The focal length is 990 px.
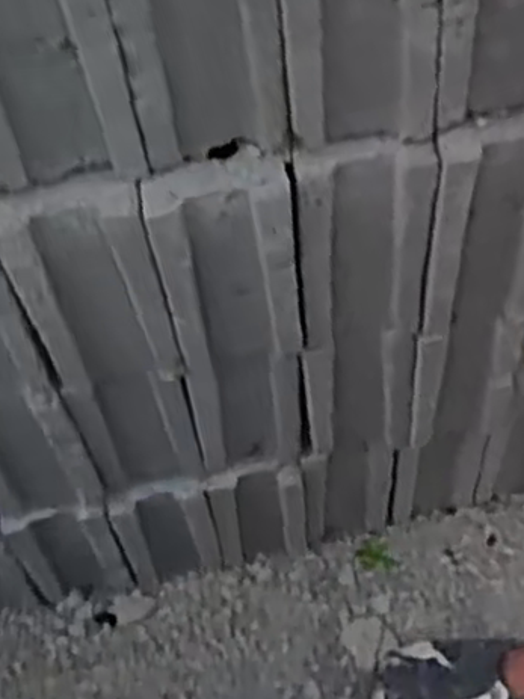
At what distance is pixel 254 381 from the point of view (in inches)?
32.82

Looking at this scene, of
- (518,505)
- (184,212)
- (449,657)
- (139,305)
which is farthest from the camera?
(518,505)

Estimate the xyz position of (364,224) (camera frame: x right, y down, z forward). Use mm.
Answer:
(74, -90, 704)

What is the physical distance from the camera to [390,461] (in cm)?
101.4

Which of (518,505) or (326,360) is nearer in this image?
(326,360)

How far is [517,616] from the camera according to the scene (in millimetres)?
1087

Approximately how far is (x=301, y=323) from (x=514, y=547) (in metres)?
0.51

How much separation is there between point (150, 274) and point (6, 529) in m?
0.38

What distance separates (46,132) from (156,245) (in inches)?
3.95

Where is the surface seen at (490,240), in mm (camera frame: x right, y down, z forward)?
(173, -83, 735)

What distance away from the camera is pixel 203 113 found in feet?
2.07

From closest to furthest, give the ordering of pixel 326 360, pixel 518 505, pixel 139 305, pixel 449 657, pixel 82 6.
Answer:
pixel 82 6 < pixel 139 305 < pixel 326 360 < pixel 449 657 < pixel 518 505

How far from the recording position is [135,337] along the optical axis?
0.77 metres

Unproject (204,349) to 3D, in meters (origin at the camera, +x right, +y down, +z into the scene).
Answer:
(-0.044, 0.000, 0.780)

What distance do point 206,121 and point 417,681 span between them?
2.045 ft

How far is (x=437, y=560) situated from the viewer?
1129 mm

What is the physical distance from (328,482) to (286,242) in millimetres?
415

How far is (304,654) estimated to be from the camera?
1.07m

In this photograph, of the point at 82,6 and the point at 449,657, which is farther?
the point at 449,657

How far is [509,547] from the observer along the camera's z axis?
1.14 metres

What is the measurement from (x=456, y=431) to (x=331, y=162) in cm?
38.4

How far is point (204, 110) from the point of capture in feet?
2.07

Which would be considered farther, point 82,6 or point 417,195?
point 417,195
